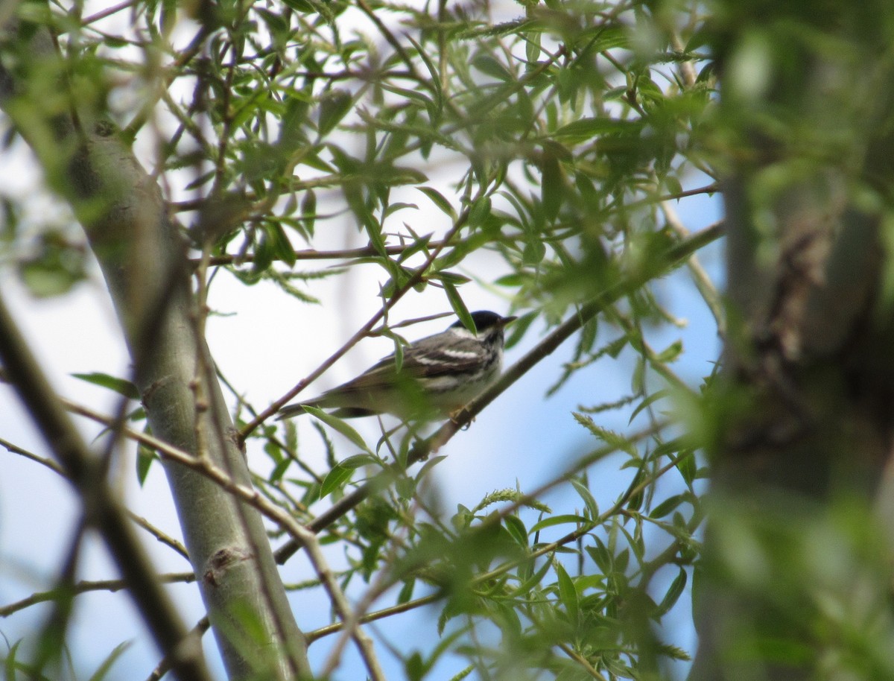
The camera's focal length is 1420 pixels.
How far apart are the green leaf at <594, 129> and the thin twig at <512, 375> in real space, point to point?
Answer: Approximately 6.0 inches
